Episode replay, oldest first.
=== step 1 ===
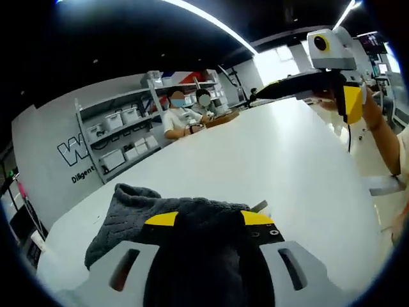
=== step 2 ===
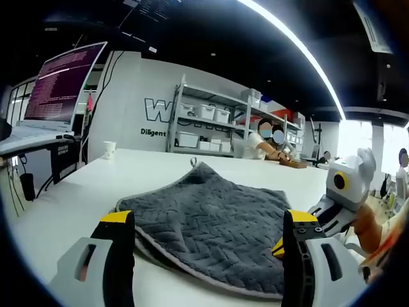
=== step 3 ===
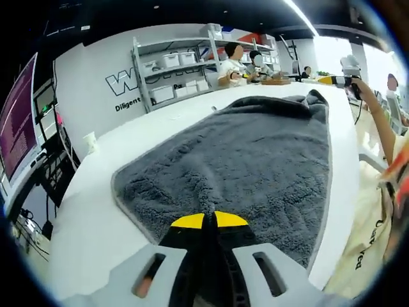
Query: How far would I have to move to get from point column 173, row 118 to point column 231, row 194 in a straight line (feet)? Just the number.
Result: 1.5
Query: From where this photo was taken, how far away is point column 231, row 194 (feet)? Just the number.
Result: 0.4
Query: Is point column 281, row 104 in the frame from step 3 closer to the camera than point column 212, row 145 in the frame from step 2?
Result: yep
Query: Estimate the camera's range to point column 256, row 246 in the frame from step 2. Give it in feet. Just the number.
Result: 0.5
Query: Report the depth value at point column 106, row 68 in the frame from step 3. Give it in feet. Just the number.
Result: 5.3
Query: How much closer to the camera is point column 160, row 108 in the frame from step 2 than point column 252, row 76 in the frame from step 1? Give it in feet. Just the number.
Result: 8.3
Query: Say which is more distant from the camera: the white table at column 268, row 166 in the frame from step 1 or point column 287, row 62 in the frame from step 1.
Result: point column 287, row 62 in the frame from step 1
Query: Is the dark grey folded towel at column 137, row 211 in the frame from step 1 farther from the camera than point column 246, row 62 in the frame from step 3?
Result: nope
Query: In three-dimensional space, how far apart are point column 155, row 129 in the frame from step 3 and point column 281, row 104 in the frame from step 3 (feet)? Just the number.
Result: 1.4
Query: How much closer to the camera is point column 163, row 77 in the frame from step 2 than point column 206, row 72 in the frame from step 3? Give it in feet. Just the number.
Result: 1.3
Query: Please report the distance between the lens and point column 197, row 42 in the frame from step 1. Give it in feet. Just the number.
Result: 8.6
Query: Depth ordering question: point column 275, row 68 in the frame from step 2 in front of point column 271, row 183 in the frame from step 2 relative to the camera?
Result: nope
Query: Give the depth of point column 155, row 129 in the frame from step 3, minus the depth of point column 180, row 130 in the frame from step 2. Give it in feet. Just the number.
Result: -7.7
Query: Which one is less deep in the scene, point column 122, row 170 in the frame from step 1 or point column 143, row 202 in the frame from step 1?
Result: point column 143, row 202 in the frame from step 1
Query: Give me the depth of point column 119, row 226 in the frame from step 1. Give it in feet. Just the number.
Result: 0.4
